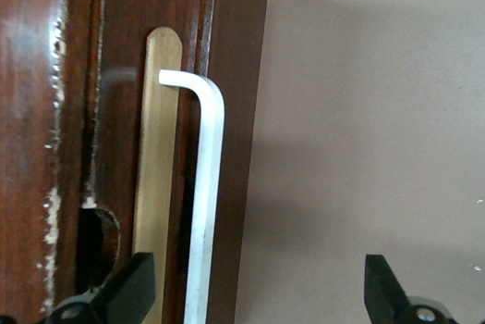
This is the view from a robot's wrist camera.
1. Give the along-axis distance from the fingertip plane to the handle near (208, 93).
1.4 centimeters
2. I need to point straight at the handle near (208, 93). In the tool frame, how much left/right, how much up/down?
2.5 centimeters left and 8.2 centimeters up
